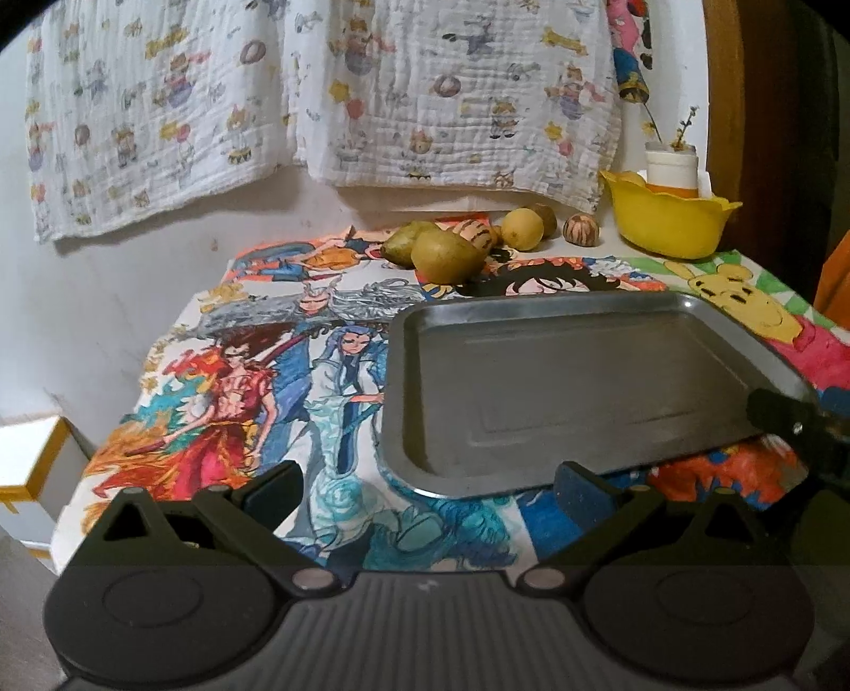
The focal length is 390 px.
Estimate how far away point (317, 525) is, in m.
0.168
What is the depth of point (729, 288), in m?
0.394
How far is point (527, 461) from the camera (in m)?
0.199
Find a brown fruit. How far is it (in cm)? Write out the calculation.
Location: (444, 258)
Edge pixels: (414, 243), (475, 274)
Apparent size = √((475 − 414)² + (274 − 243)²) = 68 px
True size ≈ 7.1 cm
Depth = focal length × true size ÷ apparent size = 390 × 7.1 ÷ 68 = 40.7 cm
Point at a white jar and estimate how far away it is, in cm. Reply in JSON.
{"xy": [671, 171], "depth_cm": 41.2}
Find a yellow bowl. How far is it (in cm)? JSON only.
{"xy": [665, 224], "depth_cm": 42.9}
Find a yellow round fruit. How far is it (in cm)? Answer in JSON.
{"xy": [520, 226], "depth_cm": 46.6}
